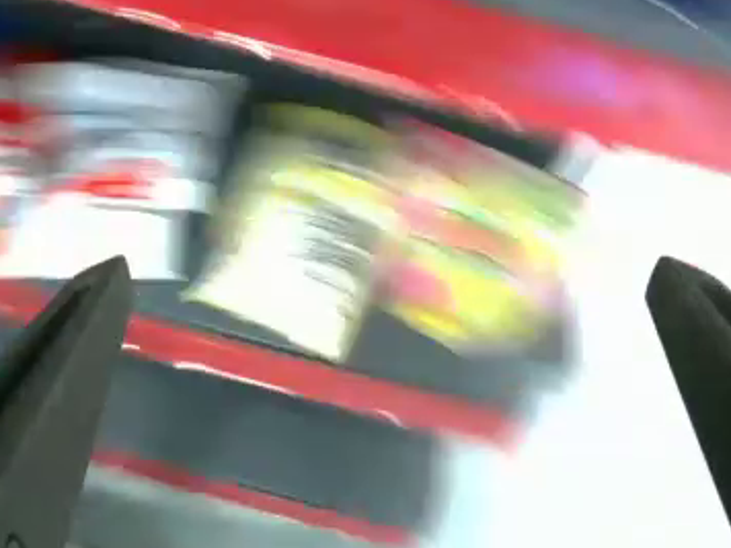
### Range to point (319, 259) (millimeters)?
664 mm

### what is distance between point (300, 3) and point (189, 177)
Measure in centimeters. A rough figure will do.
44 cm

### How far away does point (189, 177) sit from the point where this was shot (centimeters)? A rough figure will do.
68 cm

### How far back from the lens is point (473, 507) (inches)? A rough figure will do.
42 in

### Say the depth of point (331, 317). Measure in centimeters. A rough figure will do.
65 cm

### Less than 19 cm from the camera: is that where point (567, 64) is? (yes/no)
no

